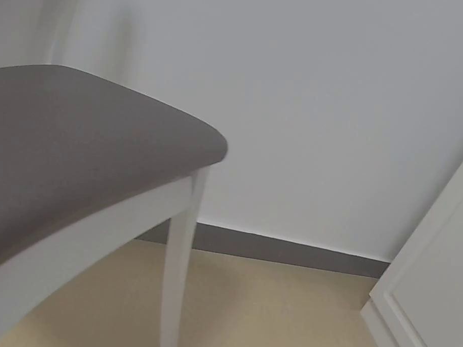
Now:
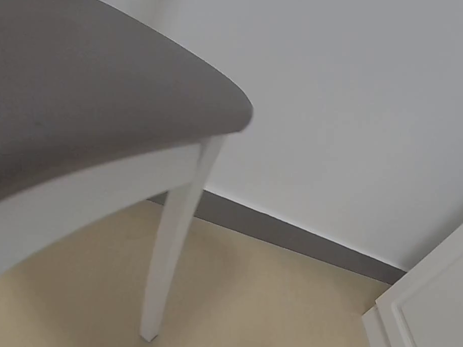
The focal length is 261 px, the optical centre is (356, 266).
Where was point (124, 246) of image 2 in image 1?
[131, 285]
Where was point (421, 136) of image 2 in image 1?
[380, 136]
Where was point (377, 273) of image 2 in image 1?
[366, 270]
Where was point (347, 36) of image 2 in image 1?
[294, 61]
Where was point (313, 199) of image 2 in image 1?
[294, 212]
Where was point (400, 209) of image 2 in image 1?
[375, 205]
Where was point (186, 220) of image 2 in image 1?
[187, 248]
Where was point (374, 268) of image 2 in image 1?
[362, 266]
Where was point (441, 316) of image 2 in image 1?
[430, 293]
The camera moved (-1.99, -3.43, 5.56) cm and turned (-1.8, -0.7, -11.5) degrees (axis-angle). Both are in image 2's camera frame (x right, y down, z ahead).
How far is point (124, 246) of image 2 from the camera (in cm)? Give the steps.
Same point in image 1: (131, 285)
Lens distortion: too large to triangulate
Depth by eye ~ 44.6 cm
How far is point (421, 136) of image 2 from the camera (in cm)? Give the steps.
Same point in image 1: (380, 136)
Lens distortion: too large to triangulate
Depth by eye ~ 64.2 cm
